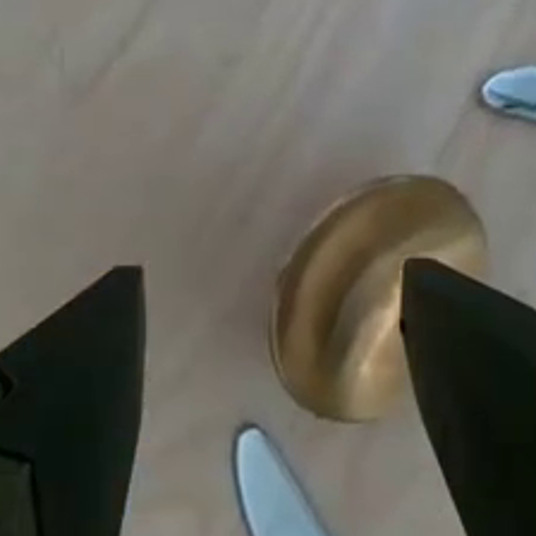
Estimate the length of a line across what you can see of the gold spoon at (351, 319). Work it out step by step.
Real size ≈ 4.9 cm
Opposite edges: (298, 402), (443, 179)
Apparent size = √((443 − 298)² + (402 − 179)²) = 266 px
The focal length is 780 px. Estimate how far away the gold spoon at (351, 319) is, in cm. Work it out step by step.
Distance = focal length × real size ÷ apparent size = 780 × 4.9 ÷ 266 = 14.4 cm
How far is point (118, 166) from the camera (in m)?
0.15
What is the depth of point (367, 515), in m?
0.16
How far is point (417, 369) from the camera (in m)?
0.10
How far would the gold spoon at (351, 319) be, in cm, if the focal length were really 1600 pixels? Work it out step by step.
Distance = focal length × real size ÷ apparent size = 1600 × 4.9 ÷ 266 = 29.5 cm
